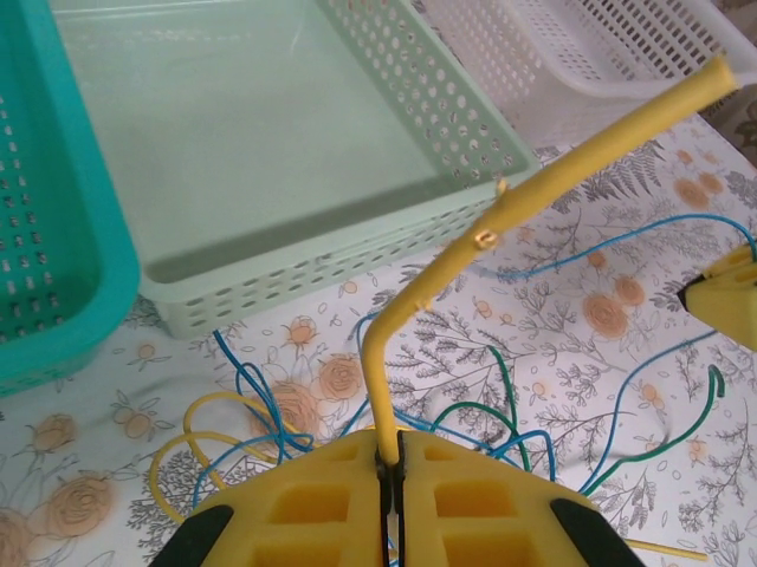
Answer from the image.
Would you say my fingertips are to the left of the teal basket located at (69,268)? nope
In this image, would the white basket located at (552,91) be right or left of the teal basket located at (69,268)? right
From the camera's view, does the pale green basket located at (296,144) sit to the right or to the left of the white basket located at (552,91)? left
